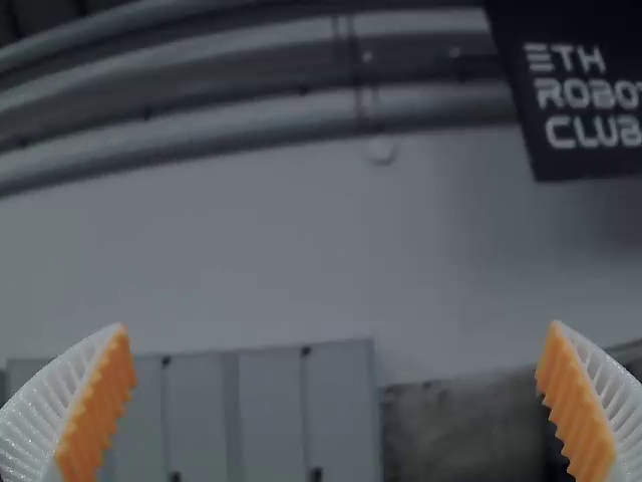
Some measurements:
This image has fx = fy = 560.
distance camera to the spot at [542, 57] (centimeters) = 362.7
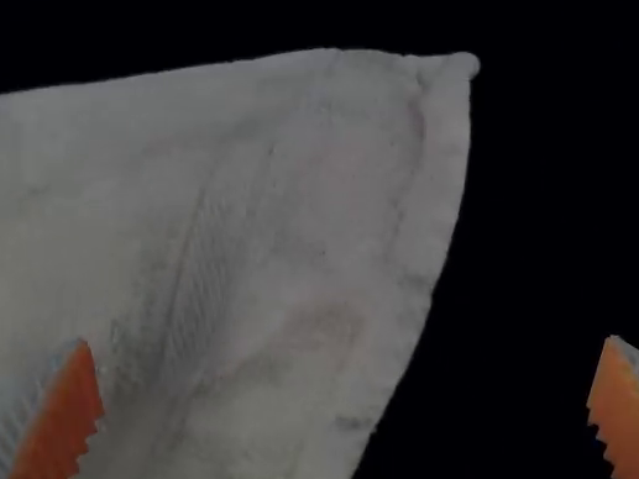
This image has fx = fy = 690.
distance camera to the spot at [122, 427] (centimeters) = 22.2
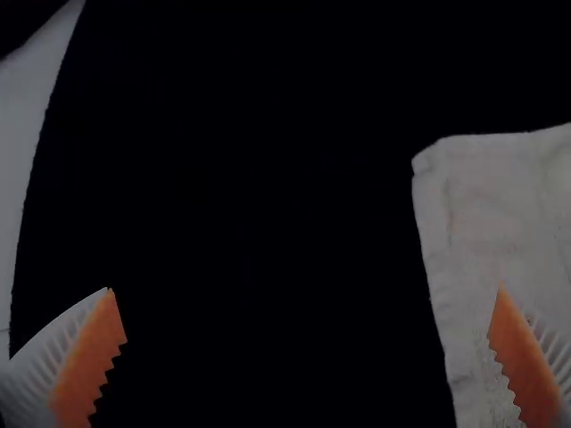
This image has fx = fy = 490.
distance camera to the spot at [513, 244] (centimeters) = 26.0
